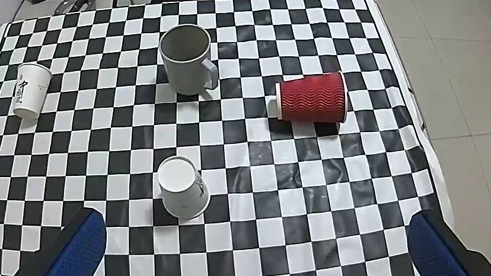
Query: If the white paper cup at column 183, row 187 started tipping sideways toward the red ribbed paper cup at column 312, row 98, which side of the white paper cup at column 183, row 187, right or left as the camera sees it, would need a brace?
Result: right
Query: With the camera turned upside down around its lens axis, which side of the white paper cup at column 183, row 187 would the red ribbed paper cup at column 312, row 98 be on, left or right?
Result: left
